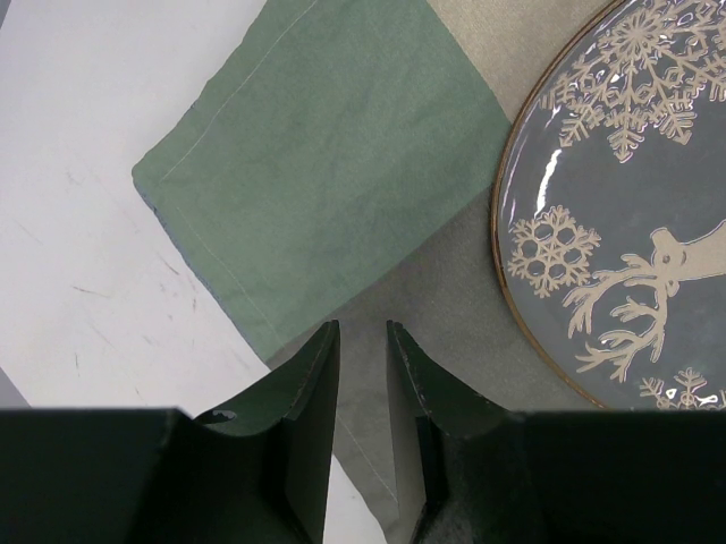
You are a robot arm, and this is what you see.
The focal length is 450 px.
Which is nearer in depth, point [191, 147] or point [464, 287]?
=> Point [464, 287]
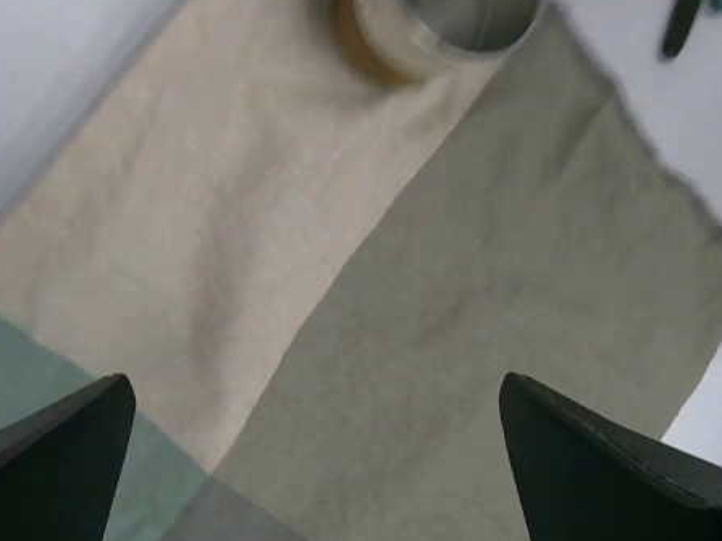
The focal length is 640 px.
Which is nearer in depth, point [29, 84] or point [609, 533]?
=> Point [609, 533]
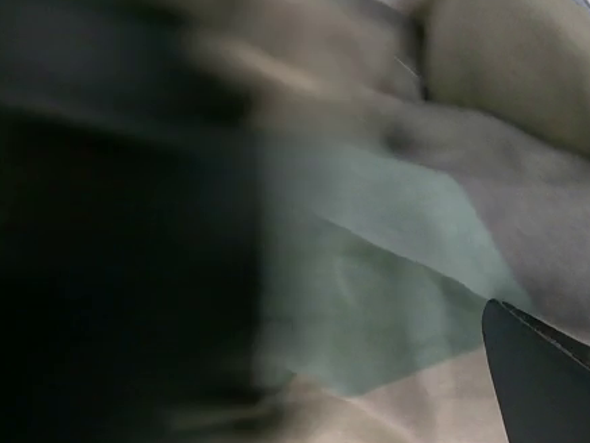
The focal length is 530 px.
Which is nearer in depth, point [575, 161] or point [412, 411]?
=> Point [575, 161]
